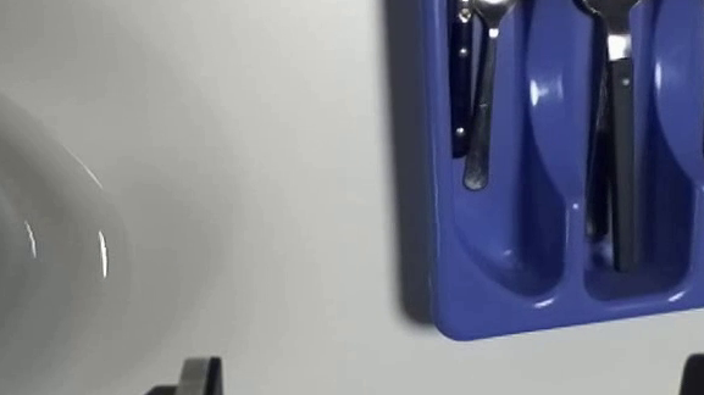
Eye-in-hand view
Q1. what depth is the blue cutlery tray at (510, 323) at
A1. 44 cm

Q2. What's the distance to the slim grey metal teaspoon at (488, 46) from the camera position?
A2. 44 cm

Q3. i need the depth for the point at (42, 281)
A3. 43 cm

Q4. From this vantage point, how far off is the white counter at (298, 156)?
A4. 45 cm

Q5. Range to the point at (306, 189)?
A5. 45 cm

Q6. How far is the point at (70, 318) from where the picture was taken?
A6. 44 cm

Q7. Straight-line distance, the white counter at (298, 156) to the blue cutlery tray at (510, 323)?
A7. 14 cm

